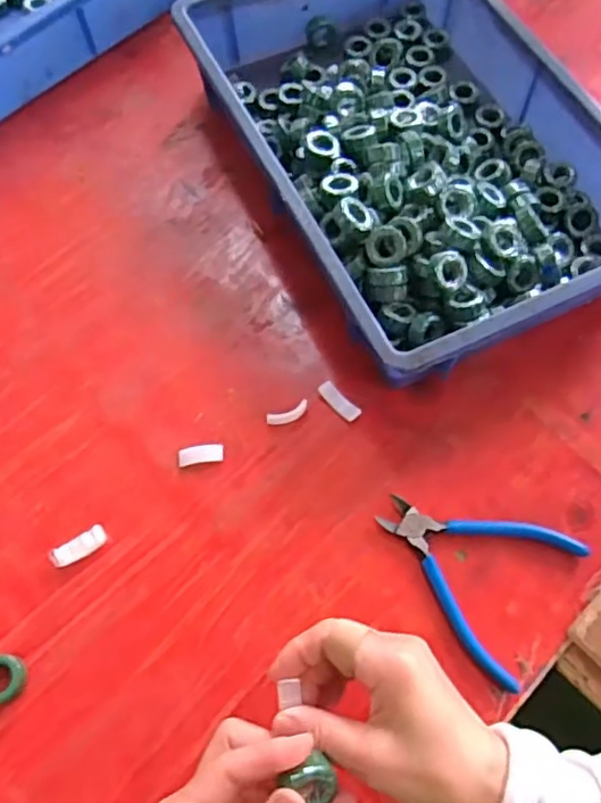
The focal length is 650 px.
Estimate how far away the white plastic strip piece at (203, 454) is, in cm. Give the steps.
Edge pixels: (177, 458), (224, 451)
Real size across the line of sight: about 3.7 cm
Apparent size = sqrt((224 - 177)^2 + (458 - 451)^2) = 48 px
Depth = focal length * real size / apparent size = 650 * 3.7 / 48 = 50.1 cm
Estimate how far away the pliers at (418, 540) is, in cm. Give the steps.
Edge pixels: (391, 495), (518, 693)
Real size across the line of sight: about 17.2 cm
Apparent size = sqrt((518 - 391)^2 + (693 - 495)^2) = 235 px
Depth = focal length * real size / apparent size = 650 * 17.2 / 235 = 47.6 cm
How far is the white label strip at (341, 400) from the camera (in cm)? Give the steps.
Edge pixels: (320, 384), (357, 419)
Real size across the line of sight: about 4.1 cm
Apparent size = sqrt((357 - 320)^2 + (419 - 384)^2) = 51 px
Depth = focal length * real size / apparent size = 650 * 4.1 / 51 = 52.3 cm
